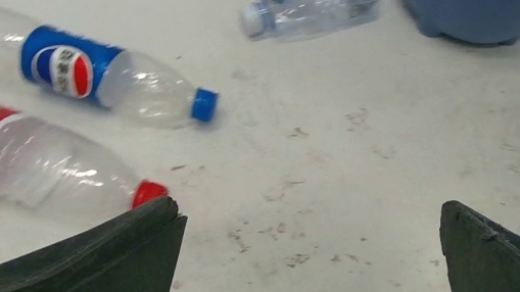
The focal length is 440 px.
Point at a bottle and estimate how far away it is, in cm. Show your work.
Location: (110, 76)
Edge pixels: (73, 97), (91, 41)
Size in the image = √((91 − 73)² + (97 − 41)²) = 59 px
Real size ≈ 5.4 cm
Depth = focal length × real size / size in the image = 440 × 5.4 / 59 = 40.3 cm
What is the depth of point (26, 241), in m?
0.35
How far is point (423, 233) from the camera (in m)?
0.42
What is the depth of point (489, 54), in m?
0.58
